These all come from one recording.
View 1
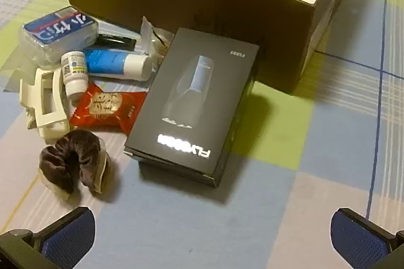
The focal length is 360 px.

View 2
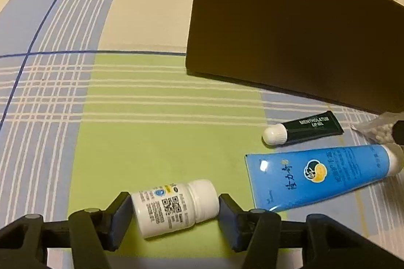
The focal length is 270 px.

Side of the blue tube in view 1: left.
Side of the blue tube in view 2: right.
